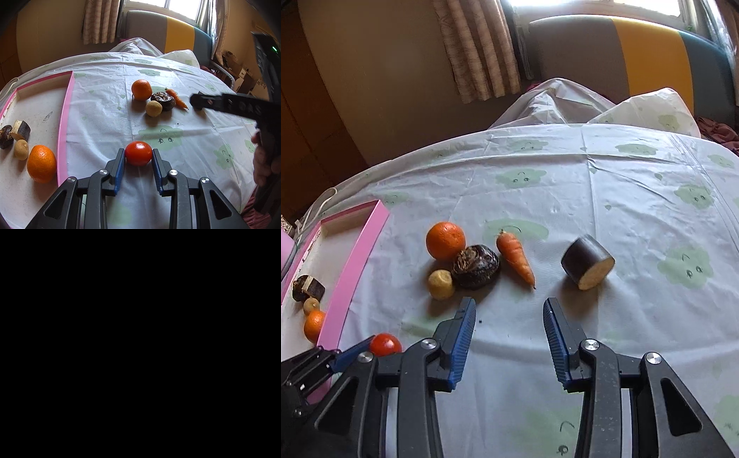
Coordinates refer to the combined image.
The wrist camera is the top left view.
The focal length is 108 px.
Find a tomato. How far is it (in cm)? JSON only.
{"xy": [139, 153], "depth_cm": 10.6}
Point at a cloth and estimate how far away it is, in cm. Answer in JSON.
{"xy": [105, 109], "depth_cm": 16.9}
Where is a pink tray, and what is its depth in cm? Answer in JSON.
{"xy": [66, 123], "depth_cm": 12.7}
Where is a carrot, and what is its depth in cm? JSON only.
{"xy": [177, 99], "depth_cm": 19.8}
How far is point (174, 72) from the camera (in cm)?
32.2
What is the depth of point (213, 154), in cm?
13.8
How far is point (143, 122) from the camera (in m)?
0.16
